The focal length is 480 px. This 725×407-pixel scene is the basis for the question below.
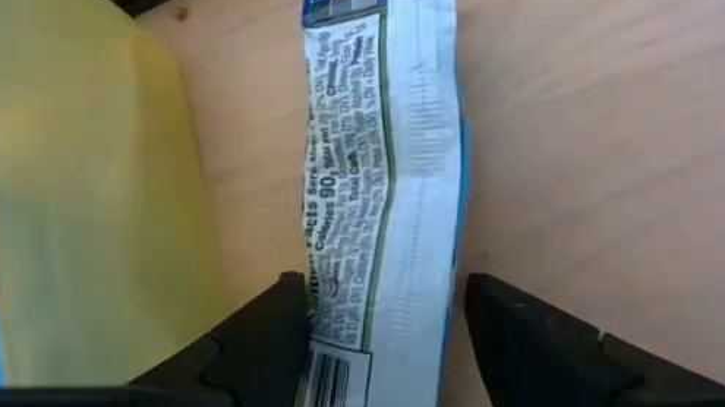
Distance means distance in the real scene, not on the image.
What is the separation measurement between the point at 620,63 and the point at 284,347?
87mm

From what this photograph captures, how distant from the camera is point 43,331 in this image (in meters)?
0.07

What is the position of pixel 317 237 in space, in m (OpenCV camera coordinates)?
(-0.009, 0.007, 0.092)

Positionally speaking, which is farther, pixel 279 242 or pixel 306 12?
pixel 279 242

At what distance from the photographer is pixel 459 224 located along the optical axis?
86 mm

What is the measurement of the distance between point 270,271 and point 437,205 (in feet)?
0.18

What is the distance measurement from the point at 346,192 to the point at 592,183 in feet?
0.17

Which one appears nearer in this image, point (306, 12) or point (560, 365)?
point (560, 365)

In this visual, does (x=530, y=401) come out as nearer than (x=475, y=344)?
Yes

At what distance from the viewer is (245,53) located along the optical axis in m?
0.13

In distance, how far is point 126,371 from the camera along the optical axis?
0.269 ft

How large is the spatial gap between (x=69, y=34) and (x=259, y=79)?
45 millimetres

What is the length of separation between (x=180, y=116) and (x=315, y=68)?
0.172ft

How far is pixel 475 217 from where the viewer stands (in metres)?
0.11

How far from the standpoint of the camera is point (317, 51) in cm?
9.3

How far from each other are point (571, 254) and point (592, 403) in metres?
0.04

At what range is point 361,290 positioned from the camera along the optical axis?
8.6 centimetres

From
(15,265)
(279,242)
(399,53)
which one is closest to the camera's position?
(15,265)

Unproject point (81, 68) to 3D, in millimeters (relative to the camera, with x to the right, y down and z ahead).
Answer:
(-57, -27, 93)

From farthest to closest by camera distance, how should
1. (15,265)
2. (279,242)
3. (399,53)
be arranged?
(279,242)
(399,53)
(15,265)

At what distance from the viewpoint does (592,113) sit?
100mm

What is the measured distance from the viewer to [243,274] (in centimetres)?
12.4

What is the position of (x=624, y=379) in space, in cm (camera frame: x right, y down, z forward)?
(3.3, 2.3, 6.1)
